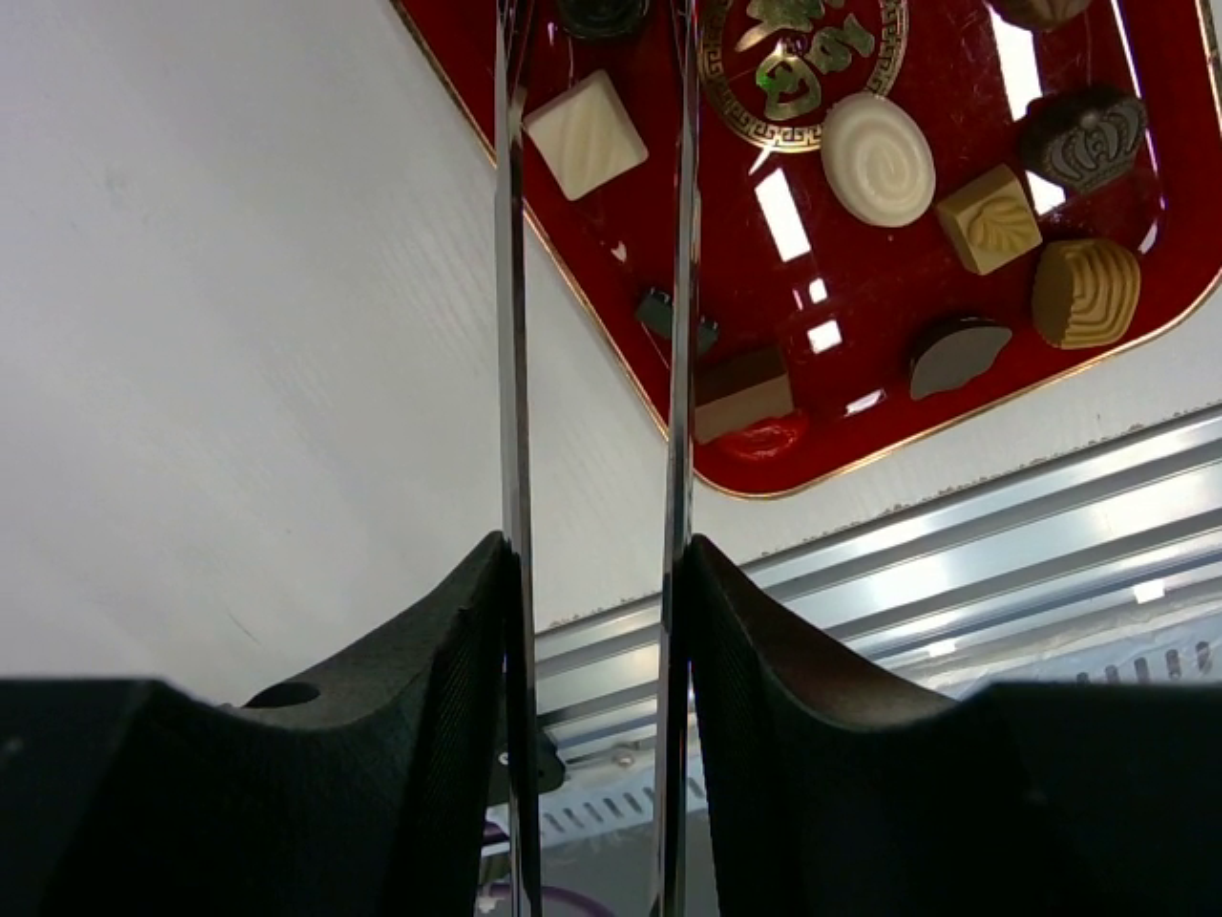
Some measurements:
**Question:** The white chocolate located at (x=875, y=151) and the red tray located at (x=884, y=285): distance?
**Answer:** Roughly 4.3 centimetres

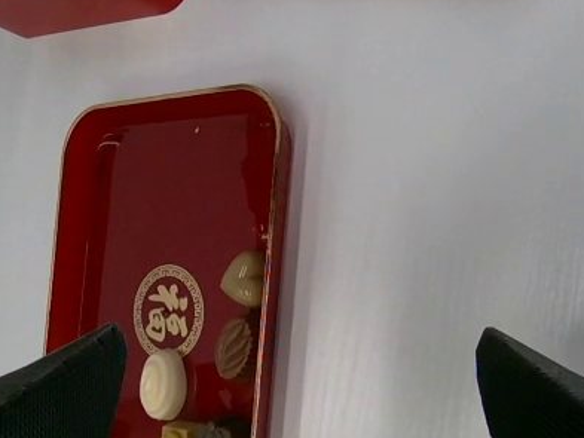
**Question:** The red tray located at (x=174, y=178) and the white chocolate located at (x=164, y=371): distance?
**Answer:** Roughly 10.9 centimetres

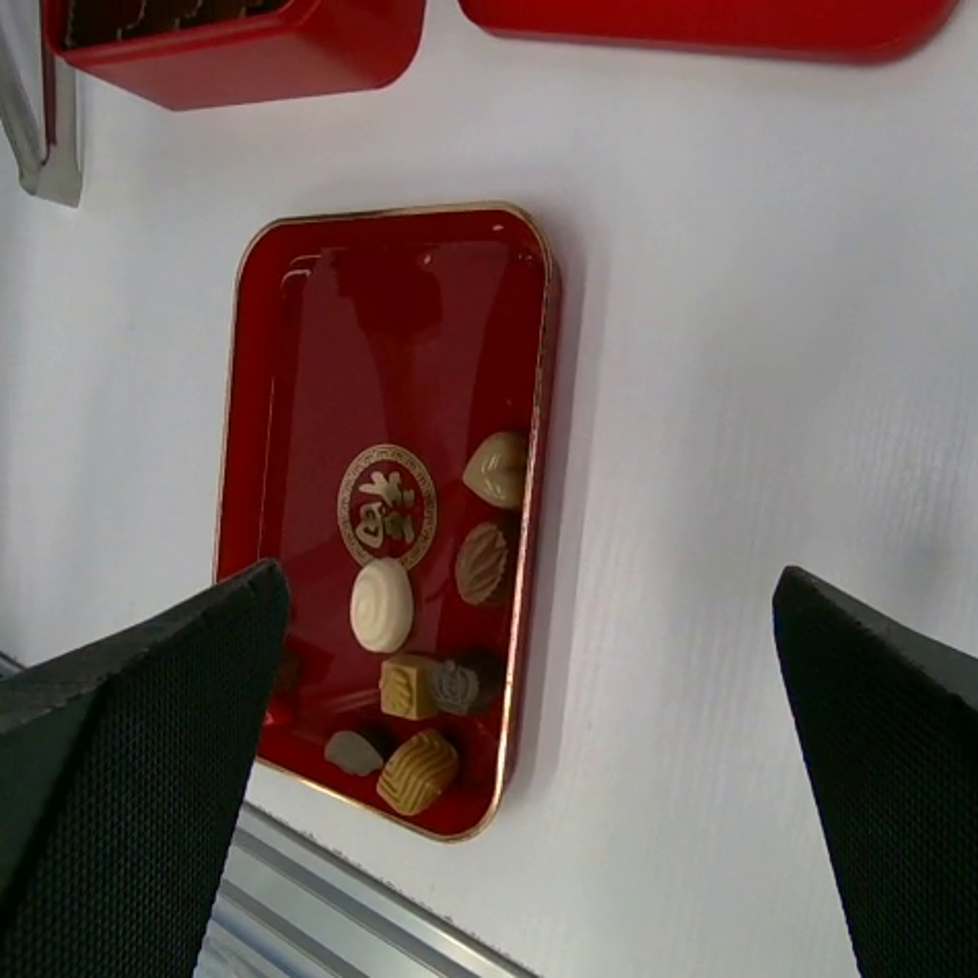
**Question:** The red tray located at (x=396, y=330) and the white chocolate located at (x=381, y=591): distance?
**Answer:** Roughly 10.8 centimetres

